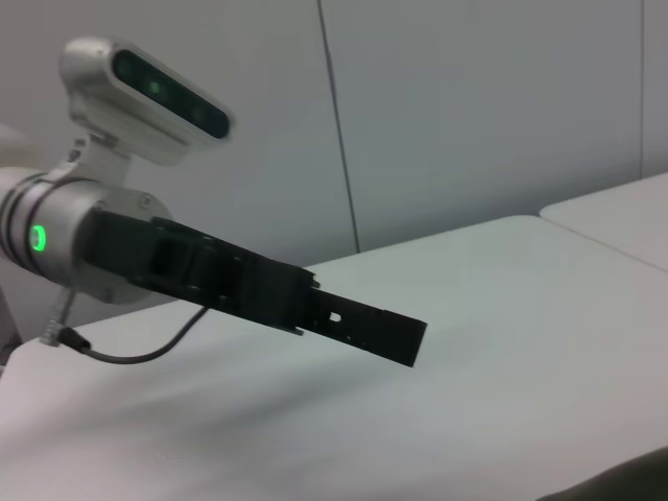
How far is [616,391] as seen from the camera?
0.420 metres

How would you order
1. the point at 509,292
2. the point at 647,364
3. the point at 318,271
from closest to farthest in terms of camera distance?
the point at 647,364 < the point at 509,292 < the point at 318,271

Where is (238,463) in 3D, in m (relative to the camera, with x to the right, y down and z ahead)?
(-0.067, 0.140, 0.420)

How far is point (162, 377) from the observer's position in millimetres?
544

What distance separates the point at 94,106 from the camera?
354 millimetres

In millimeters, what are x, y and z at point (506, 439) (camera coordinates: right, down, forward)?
(103, 116, 393)

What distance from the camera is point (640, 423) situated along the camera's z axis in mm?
383

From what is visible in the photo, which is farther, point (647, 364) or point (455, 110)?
point (455, 110)

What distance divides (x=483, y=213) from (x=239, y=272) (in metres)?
0.574

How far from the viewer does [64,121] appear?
2.187ft

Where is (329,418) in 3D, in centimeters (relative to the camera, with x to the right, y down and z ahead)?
(-0.8, 11.8, 44.9)

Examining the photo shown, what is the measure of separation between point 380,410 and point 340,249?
36.2cm

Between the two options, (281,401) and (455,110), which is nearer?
(281,401)

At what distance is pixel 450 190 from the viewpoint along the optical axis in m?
0.800

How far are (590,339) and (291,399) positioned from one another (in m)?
0.232

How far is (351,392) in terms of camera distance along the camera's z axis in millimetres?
473

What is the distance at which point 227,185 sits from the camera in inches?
28.87

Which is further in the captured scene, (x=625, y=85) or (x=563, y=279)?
(x=625, y=85)

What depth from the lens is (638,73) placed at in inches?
31.91

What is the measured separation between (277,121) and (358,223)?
0.161m

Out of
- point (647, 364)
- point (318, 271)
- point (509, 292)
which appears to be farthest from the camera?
point (318, 271)

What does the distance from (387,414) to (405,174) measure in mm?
401

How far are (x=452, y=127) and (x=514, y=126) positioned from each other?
0.271 ft
